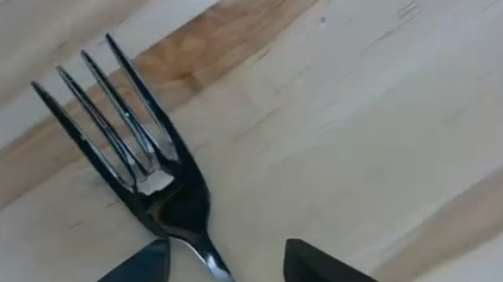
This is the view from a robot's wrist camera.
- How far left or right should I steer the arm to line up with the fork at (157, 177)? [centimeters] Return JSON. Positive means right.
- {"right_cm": -1.9}
